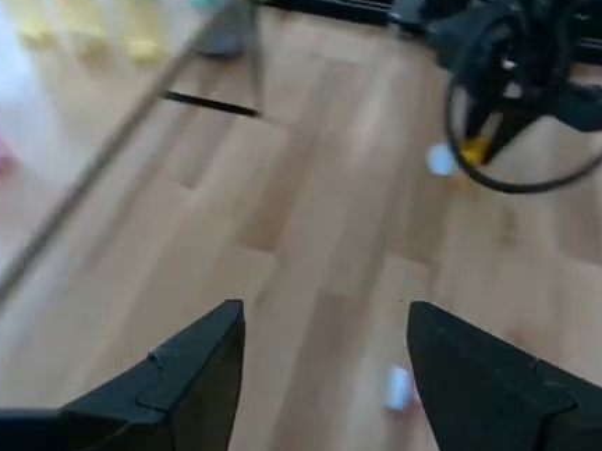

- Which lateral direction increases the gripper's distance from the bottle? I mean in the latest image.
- right
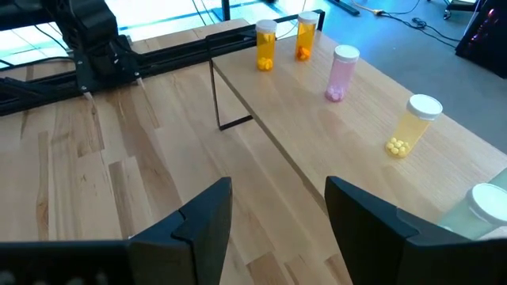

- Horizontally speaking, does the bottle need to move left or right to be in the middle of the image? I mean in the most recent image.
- left
